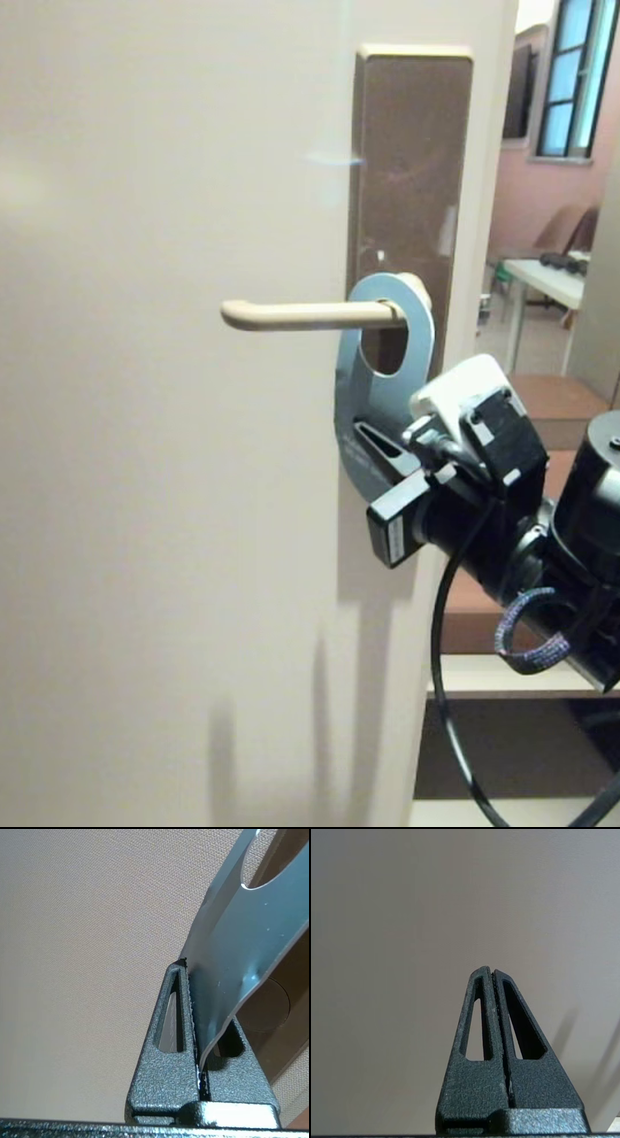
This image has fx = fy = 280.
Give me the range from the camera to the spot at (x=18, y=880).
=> Around 254 mm
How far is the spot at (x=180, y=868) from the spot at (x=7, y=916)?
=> Around 198 mm
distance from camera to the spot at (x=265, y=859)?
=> Around 143 mm
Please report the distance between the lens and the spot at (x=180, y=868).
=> Around 169 mm
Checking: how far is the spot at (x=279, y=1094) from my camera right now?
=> Around 183 mm
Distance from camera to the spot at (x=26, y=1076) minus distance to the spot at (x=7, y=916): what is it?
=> Around 84 mm
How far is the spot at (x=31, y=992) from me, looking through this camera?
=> Around 298 mm
